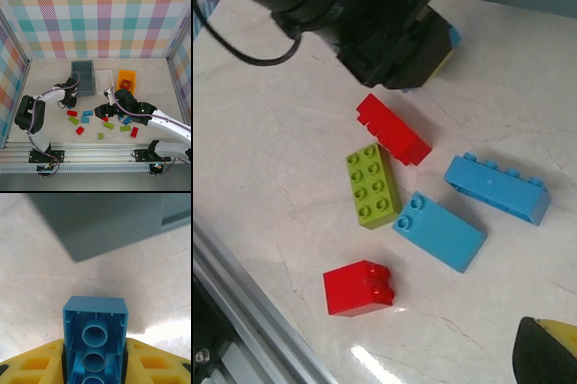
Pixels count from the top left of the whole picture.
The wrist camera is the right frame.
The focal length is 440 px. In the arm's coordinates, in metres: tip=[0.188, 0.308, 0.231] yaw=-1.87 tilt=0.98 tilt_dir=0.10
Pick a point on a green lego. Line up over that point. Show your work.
Green lego: at (373, 184)
Where the gripper would land: (533, 357)
Offset right in the picture ≈ -0.093 m
Offset up in the picture ≈ 0.129 m
Picture right, in the arm's axes = (cos(yaw), sin(yaw)) = (cos(-1.87), sin(-1.87)) = (-0.295, -0.956)
Picture up, in the arm's axes = (-sin(yaw), cos(yaw)) = (0.956, -0.295)
Move = offset right · picture right + offset up · picture up = -0.093 · (-0.295, -0.956) + 0.129 · (0.956, -0.295) = (0.151, 0.051) m
New position = tip + move = (0.188, 0.308) + (0.151, 0.051) = (0.339, 0.359) m
Distance to move = √(0.151² + 0.051²) = 0.159 m
Lined up before the move (within 0.02 m)? 0.159 ≥ 0.02, so no
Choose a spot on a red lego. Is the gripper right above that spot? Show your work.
Red lego: at (358, 288)
Where the gripper would land: (533, 357)
Offset right in the picture ≈ -0.105 m
Offset up in the picture ≈ 0.048 m
Picture right, in the arm's axes = (cos(yaw), sin(yaw)) = (cos(-1.87), sin(-1.87)) = (-0.295, -0.956)
Picture up, in the arm's axes = (-sin(yaw), cos(yaw)) = (0.956, -0.295)
Move = offset right · picture right + offset up · picture up = -0.105 · (-0.295, -0.956) + 0.048 · (0.956, -0.295) = (0.077, 0.086) m
New position = tip + move = (0.188, 0.308) + (0.077, 0.086) = (0.265, 0.394) m
Distance to move = √(0.077² + 0.086²) = 0.115 m
Lined up (within 0.02 m)? 0.115 ≥ 0.02, so no
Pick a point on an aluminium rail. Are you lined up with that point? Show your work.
Aluminium rail: at (253, 322)
Where the gripper would land: (533, 357)
Offset right in the picture ≈ -0.237 m
Offset up in the picture ≈ 0.036 m
Picture right, in the arm's axes = (cos(yaw), sin(yaw)) = (cos(-1.87), sin(-1.87)) = (-0.295, -0.956)
Picture up, in the arm's axes = (-sin(yaw), cos(yaw)) = (0.956, -0.295)
Move = offset right · picture right + offset up · picture up = -0.237 · (-0.295, -0.956) + 0.036 · (0.956, -0.295) = (0.104, 0.216) m
New position = tip + move = (0.188, 0.308) + (0.104, 0.216) = (0.292, 0.524) m
Distance to move = √(0.104² + 0.216²) = 0.240 m
Lined up (within 0.02 m)? 0.240 ≥ 0.02, so no
